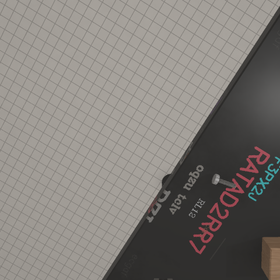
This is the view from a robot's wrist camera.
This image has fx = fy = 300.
Of the bolt near 217,179 and the spot at pixel 50,72, the camera is farther from the spot at pixel 50,72.
Out of the spot at pixel 150,171 and the spot at pixel 229,138, closest to the camera is the spot at pixel 229,138.
Straight-line distance, the bolt near 217,179 to the spot at pixel 72,52: 108 centimeters.
Looking through the camera, the spot at pixel 91,38 is about 129 centimeters away.
The range from the camera to the spot at pixel 73,118 is 135 centimeters.
